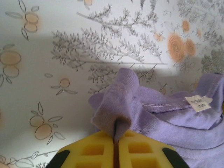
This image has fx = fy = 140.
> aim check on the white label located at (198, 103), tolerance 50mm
No
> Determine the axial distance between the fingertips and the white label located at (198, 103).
2.2in
